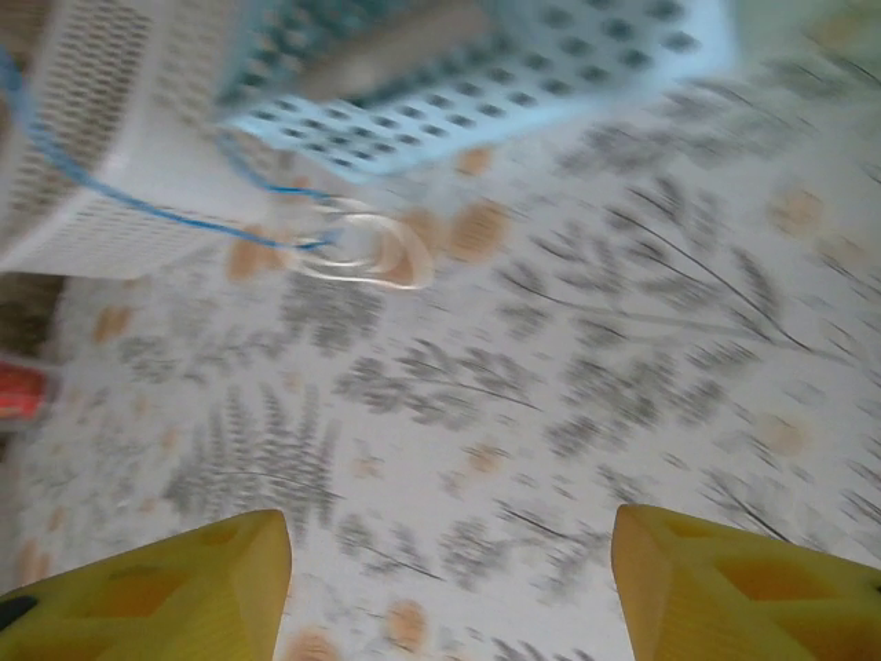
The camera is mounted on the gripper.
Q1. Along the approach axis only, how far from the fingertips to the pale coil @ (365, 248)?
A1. Roughly 20.2 cm ahead of the tips.

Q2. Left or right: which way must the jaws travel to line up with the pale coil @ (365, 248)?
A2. It's left for the pale coil @ (365, 248).

